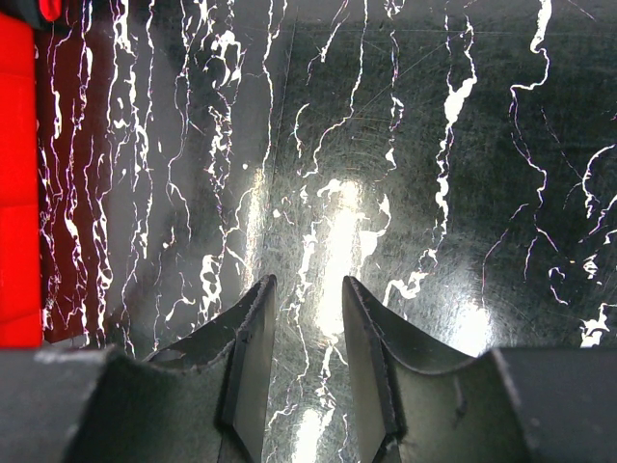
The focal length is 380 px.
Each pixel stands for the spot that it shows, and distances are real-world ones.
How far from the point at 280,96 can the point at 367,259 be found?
0.465 feet

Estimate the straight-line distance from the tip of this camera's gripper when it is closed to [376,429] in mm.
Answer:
77

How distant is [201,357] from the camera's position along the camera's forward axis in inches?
2.89

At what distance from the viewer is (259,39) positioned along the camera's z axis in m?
0.29

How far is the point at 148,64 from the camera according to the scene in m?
0.35

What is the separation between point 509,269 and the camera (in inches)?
9.21

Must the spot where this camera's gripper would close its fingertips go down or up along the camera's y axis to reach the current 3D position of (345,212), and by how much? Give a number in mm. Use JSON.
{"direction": "up", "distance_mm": 36}

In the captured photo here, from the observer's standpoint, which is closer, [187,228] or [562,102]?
[562,102]

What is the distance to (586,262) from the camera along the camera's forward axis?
21.5 cm

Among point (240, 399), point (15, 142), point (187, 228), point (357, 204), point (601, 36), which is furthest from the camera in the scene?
point (15, 142)

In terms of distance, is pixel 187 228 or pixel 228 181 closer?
pixel 228 181

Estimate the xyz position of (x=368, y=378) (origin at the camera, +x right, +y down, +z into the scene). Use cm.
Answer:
(1.3, 3.2, 8.6)

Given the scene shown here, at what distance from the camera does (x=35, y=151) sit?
0.45 meters

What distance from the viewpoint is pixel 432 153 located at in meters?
0.25

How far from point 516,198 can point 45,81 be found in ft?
1.63

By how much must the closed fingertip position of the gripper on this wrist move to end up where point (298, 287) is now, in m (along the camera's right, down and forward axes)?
(-0.010, 0.023, 0.159)

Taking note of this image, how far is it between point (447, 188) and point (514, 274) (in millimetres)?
67

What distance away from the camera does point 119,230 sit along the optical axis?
404 mm

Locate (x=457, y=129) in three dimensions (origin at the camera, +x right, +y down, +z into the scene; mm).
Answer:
(91, -67, 236)

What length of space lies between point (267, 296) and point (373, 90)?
18.7 centimetres

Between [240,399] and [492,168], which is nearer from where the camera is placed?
[240,399]

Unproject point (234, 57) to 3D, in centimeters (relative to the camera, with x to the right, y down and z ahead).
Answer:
(-6.3, -14.5, 30.6)

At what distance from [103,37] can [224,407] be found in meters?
0.43

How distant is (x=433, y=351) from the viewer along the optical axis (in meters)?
0.08

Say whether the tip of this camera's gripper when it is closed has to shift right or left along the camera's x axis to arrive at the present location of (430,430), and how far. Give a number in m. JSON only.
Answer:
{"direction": "right", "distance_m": 0.018}

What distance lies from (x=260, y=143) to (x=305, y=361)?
0.18 meters

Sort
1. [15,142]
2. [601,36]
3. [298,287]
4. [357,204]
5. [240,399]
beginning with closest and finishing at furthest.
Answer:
[240,399] → [601,36] → [357,204] → [298,287] → [15,142]
